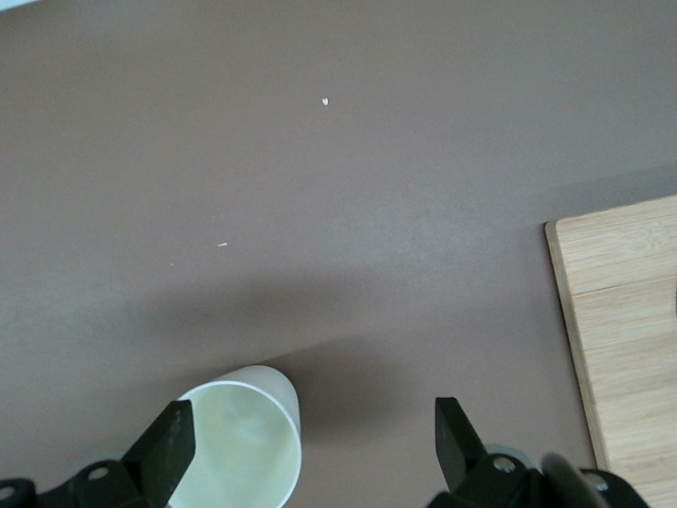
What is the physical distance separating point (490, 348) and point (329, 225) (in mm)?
141

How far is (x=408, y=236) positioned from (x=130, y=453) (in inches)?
8.47

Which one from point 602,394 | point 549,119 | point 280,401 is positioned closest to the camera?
point 280,401

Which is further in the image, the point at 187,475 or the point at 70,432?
the point at 70,432

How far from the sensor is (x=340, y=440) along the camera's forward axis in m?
0.282

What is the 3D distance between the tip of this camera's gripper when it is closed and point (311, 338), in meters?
0.122

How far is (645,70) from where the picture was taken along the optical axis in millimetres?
292

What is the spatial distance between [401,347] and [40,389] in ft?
0.837

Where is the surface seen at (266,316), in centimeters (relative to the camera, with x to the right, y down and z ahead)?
(-5.2, 4.3, 28.6)

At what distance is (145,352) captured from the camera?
0.938 feet

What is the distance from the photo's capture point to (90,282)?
0.947ft

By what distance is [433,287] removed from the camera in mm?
286

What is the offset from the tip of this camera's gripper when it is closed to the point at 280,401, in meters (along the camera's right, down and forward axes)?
(-0.020, 0.014, 0.044)

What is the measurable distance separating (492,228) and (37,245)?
12.75 inches

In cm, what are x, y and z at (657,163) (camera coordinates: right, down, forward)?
(22.5, -6.6, 28.9)

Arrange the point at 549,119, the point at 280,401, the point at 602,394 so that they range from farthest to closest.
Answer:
the point at 549,119 > the point at 602,394 > the point at 280,401

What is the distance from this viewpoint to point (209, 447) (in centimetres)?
24.5

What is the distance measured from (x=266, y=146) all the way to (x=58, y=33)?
0.175 metres

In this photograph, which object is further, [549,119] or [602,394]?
[549,119]

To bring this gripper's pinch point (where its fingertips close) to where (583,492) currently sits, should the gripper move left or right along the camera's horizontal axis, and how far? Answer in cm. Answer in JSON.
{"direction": "right", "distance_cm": 6.5}

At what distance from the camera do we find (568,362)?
283 mm

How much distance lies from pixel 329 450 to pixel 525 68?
0.998 ft

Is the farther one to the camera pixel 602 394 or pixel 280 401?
pixel 602 394

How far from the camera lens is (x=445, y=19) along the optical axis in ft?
0.966

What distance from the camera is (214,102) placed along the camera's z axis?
0.293 m

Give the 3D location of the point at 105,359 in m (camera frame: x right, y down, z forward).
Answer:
(-0.166, 0.073, 0.286)

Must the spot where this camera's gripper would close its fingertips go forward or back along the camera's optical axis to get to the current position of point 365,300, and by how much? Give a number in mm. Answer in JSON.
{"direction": "forward", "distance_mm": 123}
